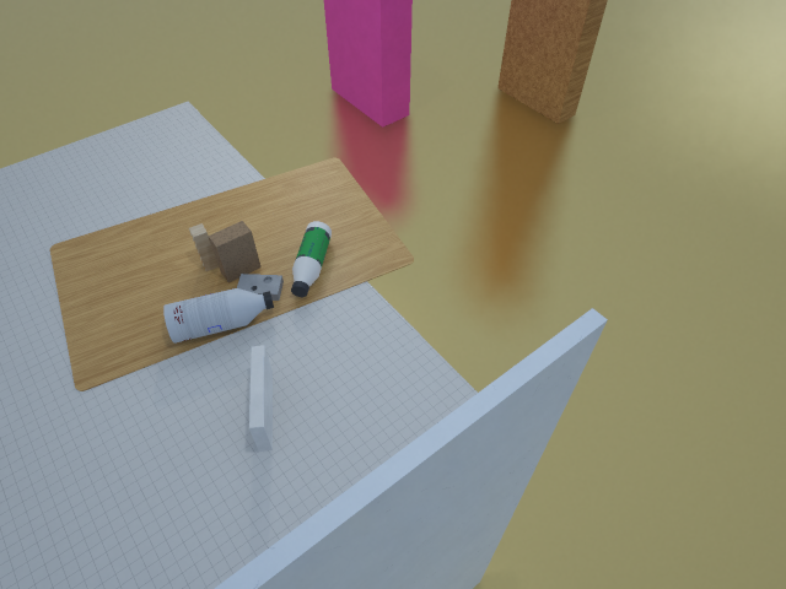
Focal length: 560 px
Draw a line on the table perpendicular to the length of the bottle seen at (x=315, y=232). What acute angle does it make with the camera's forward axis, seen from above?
82 deg
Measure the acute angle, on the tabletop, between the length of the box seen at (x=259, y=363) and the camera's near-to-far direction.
8 deg
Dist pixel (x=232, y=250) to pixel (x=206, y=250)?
6.3 cm
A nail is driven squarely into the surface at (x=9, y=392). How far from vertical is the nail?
0 deg
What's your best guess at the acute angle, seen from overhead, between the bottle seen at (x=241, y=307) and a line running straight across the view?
18 deg
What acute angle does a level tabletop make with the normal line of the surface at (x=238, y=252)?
0 deg
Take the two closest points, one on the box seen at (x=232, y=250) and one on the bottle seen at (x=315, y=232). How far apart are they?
7.0 cm
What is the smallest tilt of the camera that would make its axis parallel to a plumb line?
40 deg
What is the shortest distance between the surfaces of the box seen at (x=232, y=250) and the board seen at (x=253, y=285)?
0.8 cm
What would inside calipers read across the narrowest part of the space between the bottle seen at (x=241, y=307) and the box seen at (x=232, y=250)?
5.8 cm
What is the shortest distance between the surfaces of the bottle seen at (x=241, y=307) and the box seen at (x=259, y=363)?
8.5 cm
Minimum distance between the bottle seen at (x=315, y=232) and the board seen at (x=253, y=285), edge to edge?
2.0 cm
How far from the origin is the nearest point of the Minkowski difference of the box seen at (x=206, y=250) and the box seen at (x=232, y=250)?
1.4 cm
